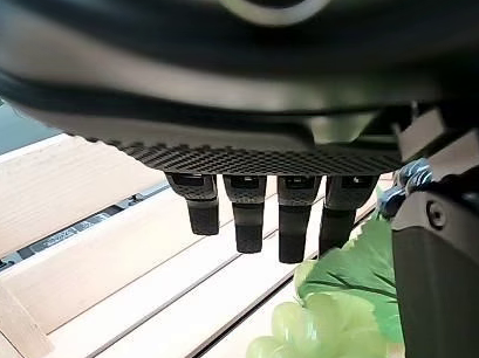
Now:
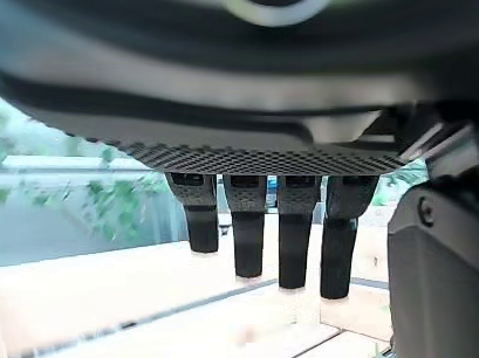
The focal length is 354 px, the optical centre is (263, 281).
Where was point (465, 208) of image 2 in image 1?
on the gripper
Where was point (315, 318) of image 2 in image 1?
hidden
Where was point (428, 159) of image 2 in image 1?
on the gripper
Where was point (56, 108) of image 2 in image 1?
on the gripper
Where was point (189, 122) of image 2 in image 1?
on the gripper
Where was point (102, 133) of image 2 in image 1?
on the gripper
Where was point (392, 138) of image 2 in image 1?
on the gripper
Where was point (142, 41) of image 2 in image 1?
on the gripper
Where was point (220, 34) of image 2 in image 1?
on the gripper
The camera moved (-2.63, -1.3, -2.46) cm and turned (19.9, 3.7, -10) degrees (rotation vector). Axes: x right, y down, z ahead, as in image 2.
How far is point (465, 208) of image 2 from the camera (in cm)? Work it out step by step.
Same point in image 1: it moves with the camera, so can't triangulate
Depth by eye ≈ 6.0 cm
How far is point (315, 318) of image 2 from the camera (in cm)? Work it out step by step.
Same point in image 1: hidden, so can't triangulate
Depth by eye ≈ 43.8 cm
